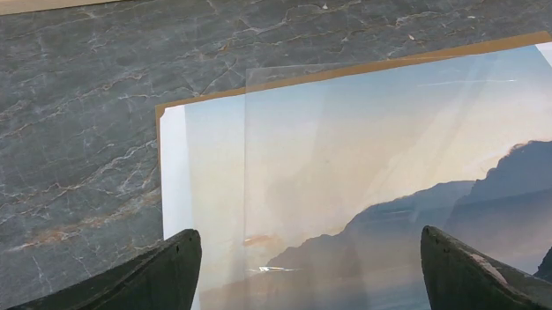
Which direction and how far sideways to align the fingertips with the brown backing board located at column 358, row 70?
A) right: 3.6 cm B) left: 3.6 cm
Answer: A)
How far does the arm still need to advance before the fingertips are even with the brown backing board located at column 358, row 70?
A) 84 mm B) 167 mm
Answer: B)
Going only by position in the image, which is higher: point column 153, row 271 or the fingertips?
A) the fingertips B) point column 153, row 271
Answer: A)
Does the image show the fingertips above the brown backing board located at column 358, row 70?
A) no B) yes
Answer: A)
